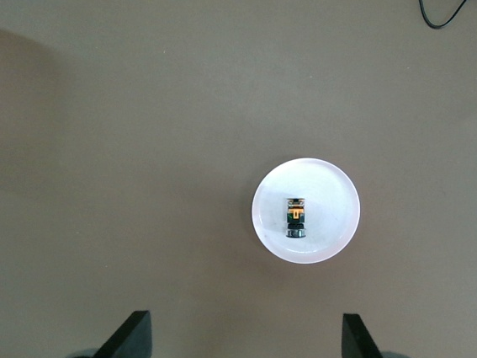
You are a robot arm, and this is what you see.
Can you tell whether the plate at x=311, y=179 is broader than 7.7 cm?
a: No
b: Yes
b
Where along the depth axis is the plate at x=311, y=179, counting from the camera?
a: 37.0 cm
b: 56.2 cm
c: 85.4 cm
b
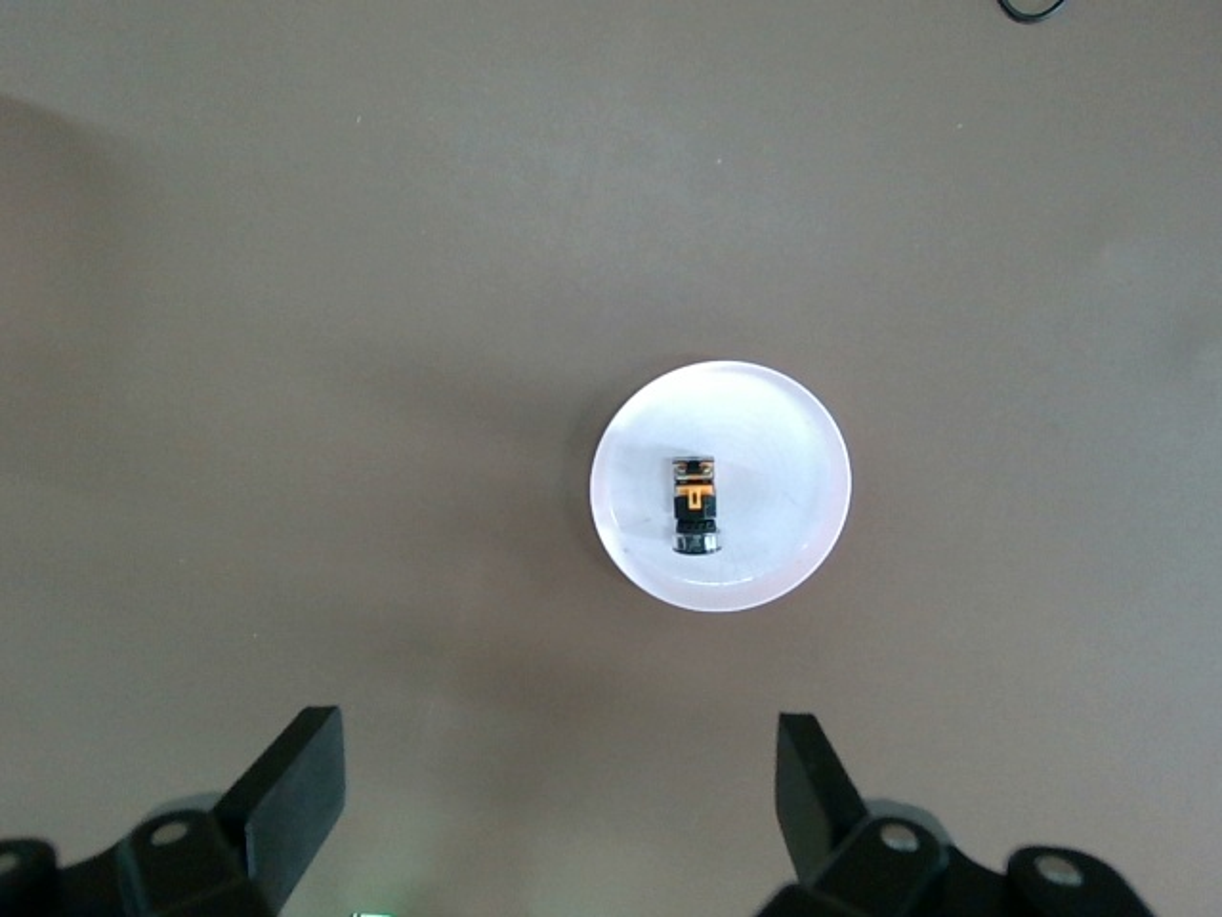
Where along the depth axis is the plate at x=774, y=440, counting from the camera?
a: 31.6 cm
b: 53.1 cm
b
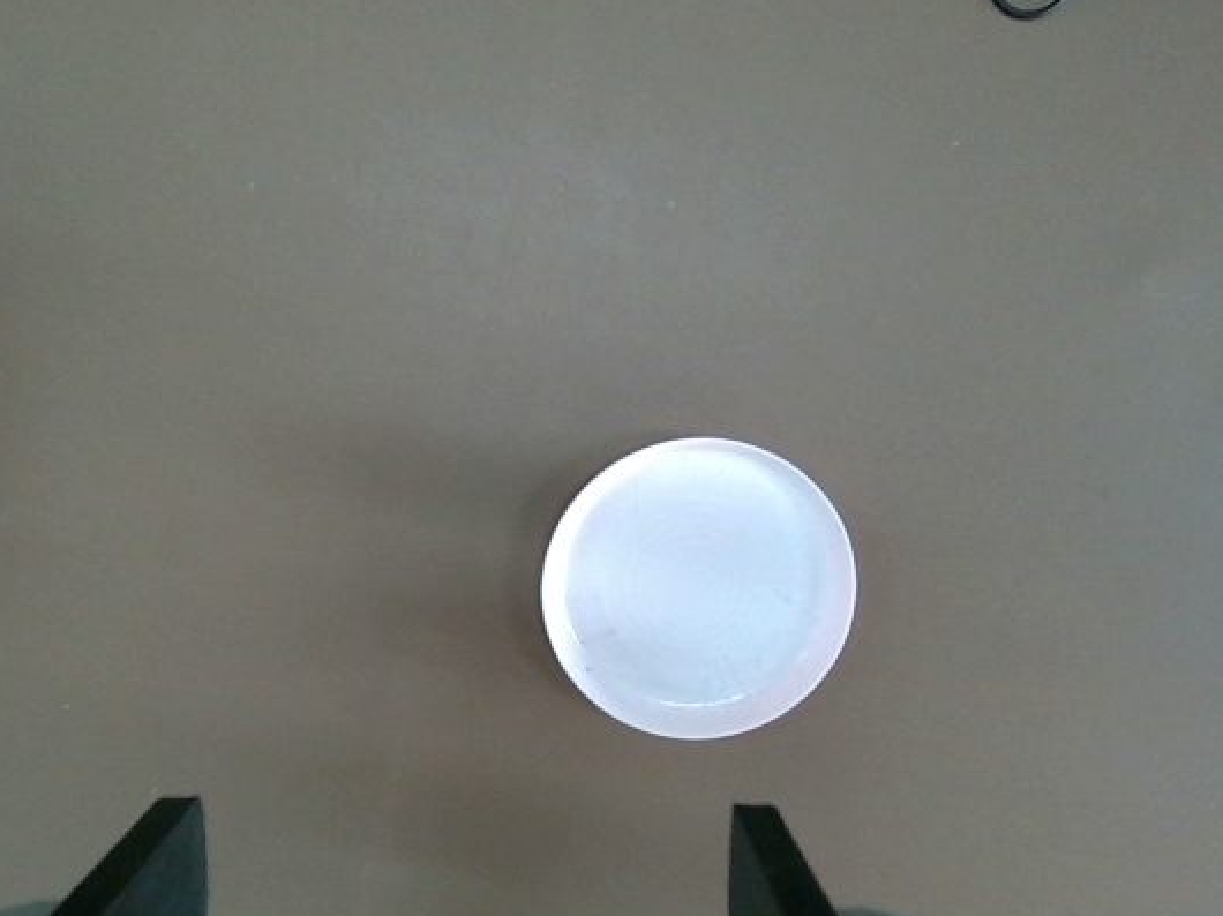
Where along the depth axis is the plate at x=698, y=577, counting from the camera?
a: 26.6 cm
b: 53.9 cm
c: 6.5 cm
d: 13.1 cm
b
